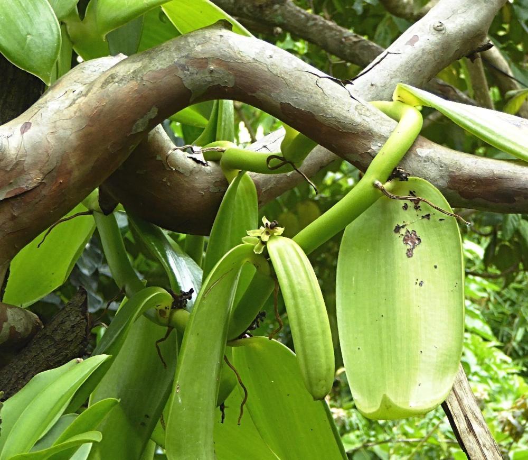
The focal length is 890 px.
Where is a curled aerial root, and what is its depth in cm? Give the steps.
Position in the image: (415, 200)
Endpoints: (374, 185), (470, 222)
Size in the image = √((470 − 374)² + (222 − 185)²) = 103 px
Physical size ≈ 6.4 cm
Distance from the camera = focal length × physical size / size in the image = 890 × 6.4 / 103 = 55.3 cm
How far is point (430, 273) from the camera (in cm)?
56.1
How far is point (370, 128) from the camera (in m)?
0.582
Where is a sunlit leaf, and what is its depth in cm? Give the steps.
Position in the image: (48, 260)
Endpoints: (8, 302), (89, 215)
Size in the image = √((89 − 8)² + (302 − 215)²) = 119 px
Physical size ≈ 10.7 cm
Distance from the camera = focal length × physical size / size in the image = 890 × 10.7 / 119 = 80.0 cm
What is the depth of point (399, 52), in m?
0.820
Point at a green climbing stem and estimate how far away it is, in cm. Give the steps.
Position in the image: (340, 209)
Endpoints: (228, 336), (420, 113)
Size in the image = √((420 − 228)² + (336 − 113)²) = 294 px
Physical size ≈ 18.5 cm
Distance from the camera = focal length × physical size / size in the image = 890 × 18.5 / 294 = 56.0 cm
